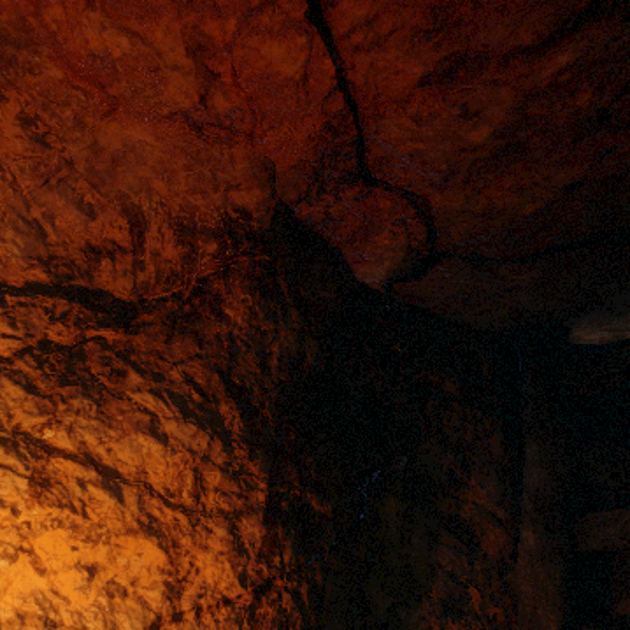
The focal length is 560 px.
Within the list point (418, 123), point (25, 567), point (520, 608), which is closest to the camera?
point (418, 123)

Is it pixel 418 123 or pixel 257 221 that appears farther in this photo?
pixel 257 221

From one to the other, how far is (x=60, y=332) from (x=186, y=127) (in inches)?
64.4

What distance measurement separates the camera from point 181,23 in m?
2.44

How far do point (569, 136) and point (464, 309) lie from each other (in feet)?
6.49

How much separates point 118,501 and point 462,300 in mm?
2959

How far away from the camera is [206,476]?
350 centimetres

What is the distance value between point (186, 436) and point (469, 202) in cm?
221

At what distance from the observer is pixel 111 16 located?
249 cm

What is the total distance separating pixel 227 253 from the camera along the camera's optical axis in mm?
3693

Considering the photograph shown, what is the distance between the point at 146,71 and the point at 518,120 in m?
1.76

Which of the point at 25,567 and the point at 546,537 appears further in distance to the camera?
the point at 546,537

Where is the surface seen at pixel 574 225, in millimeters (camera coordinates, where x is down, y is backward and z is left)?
(-496, -3450, -1466)

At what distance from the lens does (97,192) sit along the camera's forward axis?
3.70 metres

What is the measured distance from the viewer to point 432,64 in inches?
102

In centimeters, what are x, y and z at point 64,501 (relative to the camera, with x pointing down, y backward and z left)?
(117, -330, 158)

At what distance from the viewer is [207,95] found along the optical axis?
281 centimetres

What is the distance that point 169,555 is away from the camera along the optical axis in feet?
11.0

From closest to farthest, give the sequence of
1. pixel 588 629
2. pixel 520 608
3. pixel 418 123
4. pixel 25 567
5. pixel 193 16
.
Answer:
pixel 193 16 → pixel 418 123 → pixel 25 567 → pixel 588 629 → pixel 520 608

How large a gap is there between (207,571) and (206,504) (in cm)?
41

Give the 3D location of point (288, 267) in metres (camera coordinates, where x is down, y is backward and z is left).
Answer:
(-0.30, -3.78, 0.19)

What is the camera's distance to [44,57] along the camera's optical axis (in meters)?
2.76

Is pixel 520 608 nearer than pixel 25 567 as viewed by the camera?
No
